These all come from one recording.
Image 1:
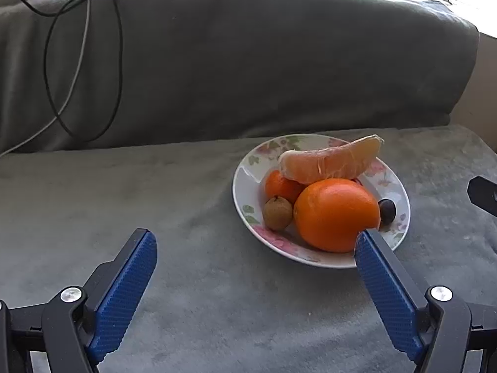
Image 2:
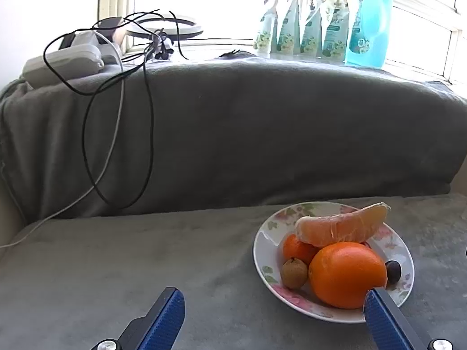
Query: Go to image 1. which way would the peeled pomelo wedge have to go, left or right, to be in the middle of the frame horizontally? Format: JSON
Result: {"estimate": "left"}
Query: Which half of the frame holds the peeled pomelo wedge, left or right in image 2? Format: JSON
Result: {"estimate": "right"}
